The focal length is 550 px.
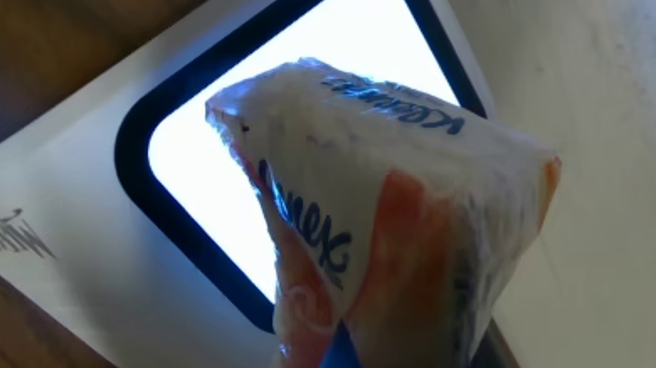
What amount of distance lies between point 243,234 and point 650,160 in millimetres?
149

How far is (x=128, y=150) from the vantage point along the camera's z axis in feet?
0.38

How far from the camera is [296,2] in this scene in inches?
4.85

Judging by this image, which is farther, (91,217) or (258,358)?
(258,358)

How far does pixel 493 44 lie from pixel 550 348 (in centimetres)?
20.2

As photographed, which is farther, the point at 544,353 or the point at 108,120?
the point at 544,353

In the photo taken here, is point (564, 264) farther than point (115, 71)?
Yes

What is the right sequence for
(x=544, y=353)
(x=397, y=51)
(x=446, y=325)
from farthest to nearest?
(x=544, y=353) > (x=397, y=51) > (x=446, y=325)

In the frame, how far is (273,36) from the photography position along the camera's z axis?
12.3 cm

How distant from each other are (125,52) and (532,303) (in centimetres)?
23.6

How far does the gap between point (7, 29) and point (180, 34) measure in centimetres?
7.4

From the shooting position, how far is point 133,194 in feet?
0.39

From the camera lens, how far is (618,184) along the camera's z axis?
0.668 ft

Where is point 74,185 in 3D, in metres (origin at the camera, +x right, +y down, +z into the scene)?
(-0.050, 0.000, 0.115)

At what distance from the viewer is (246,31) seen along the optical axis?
120mm

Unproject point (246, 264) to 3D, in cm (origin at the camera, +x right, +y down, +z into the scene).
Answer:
(-1.9, 1.9, 13.4)

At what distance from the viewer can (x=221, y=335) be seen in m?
0.14

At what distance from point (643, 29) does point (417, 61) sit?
78 mm

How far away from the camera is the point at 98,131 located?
4.46 inches

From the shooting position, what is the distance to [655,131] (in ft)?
0.58

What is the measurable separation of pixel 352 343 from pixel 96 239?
0.07 m

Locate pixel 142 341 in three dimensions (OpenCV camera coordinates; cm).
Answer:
(-4.6, 4.0, 14.6)

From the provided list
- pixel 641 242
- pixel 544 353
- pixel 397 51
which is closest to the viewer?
pixel 397 51
